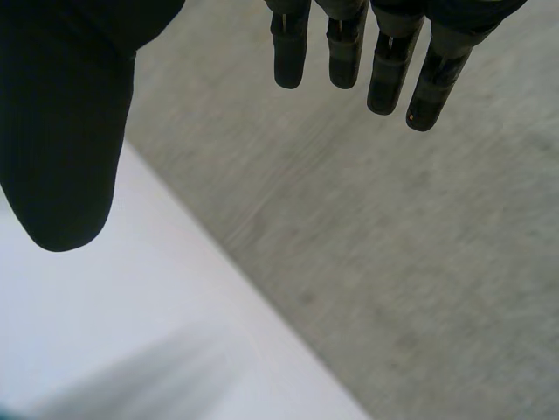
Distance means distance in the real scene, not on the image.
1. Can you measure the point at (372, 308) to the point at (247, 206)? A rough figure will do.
Roughly 33 cm.
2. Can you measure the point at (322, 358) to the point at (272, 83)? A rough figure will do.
Roughly 59 cm.
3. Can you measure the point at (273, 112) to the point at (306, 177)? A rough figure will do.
Roughly 16 cm.
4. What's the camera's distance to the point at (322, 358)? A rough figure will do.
70 cm.
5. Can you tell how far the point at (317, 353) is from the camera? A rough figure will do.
I'd say 70 cm.
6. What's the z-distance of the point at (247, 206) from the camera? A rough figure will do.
76 cm.
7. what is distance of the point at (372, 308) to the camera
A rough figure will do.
Roughly 67 cm.
